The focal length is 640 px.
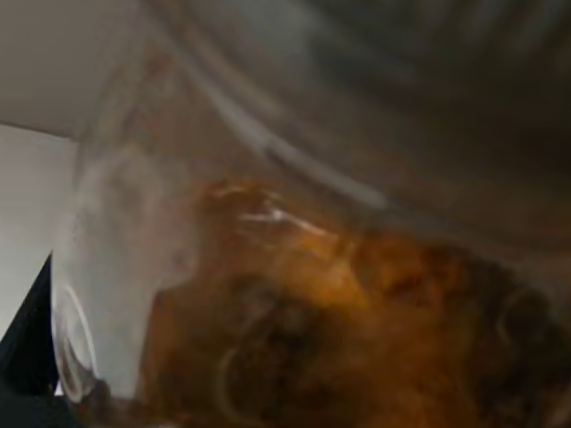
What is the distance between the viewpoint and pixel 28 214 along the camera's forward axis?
377mm

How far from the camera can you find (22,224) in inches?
14.66

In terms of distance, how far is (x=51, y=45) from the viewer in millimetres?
339

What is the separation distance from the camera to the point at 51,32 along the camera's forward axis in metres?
0.33

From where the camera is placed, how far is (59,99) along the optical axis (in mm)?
373
